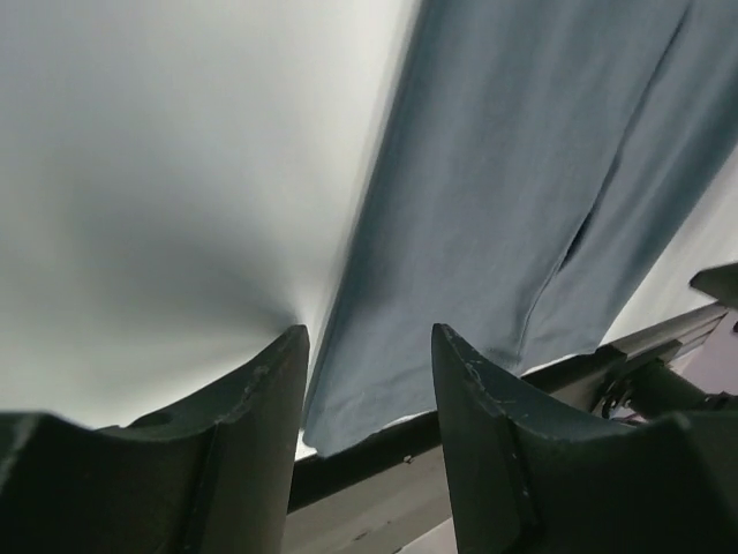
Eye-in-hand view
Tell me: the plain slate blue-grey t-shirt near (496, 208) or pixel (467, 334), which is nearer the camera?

The plain slate blue-grey t-shirt near (496, 208)

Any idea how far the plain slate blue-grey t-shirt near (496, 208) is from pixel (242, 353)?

10.3cm

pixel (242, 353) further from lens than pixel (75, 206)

Yes

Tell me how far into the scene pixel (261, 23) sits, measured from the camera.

8.8cm

